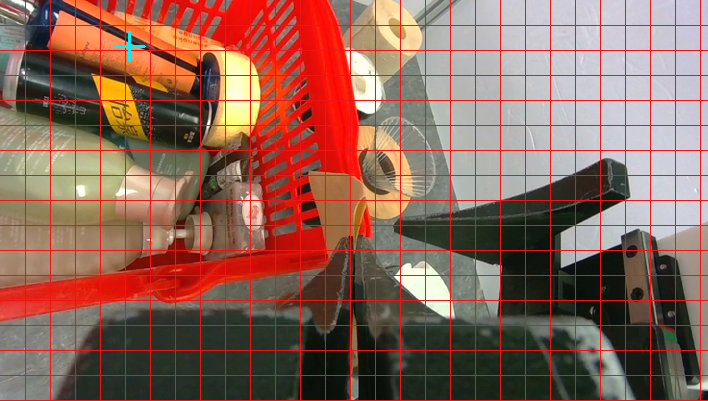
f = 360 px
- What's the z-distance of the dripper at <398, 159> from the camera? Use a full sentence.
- The picture puts the dripper at <398, 159> at a depth of 455 mm.
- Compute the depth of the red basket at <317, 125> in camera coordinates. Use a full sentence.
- The range from the camera to the red basket at <317, 125> is 312 mm.
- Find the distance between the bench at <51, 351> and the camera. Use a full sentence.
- In this image, the depth of the bench at <51, 351> is roughly 326 mm.
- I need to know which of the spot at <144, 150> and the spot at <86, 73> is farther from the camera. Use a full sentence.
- Ranking the spot at <144, 150> and the spot at <86, 73> by depth, the farther comes out as the spot at <144, 150>.
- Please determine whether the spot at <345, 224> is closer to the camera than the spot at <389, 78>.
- Yes.
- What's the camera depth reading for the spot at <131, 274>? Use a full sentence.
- From where the picture was taken, the spot at <131, 274> is about 181 mm away.
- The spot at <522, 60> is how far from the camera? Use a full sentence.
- From where the picture was taken, the spot at <522, 60> is about 702 mm away.
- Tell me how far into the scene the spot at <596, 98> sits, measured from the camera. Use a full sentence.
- From where the picture was taken, the spot at <596, 98> is about 612 mm away.
